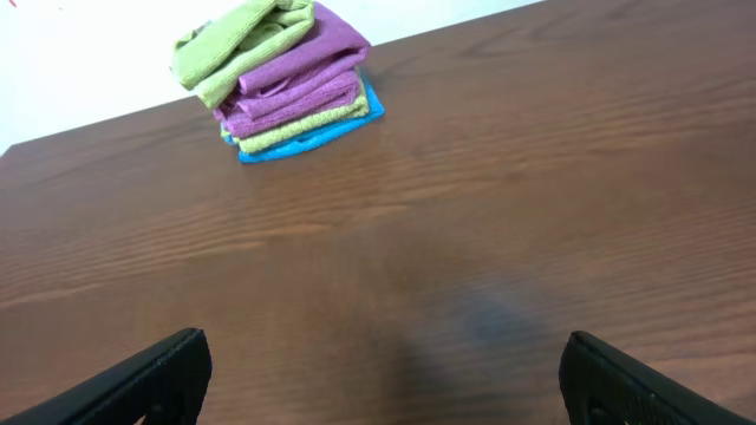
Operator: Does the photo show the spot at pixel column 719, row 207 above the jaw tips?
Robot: Yes.
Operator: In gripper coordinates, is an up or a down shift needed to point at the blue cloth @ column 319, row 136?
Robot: Down.
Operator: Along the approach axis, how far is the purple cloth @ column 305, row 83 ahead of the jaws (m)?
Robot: About 0.341 m.
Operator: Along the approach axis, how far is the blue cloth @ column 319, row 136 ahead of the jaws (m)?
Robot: About 0.350 m.
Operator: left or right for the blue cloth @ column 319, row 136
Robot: Left.
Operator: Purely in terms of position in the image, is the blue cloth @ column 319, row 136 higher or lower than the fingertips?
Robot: Higher.
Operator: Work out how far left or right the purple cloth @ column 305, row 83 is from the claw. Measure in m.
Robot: 0.078 m left.
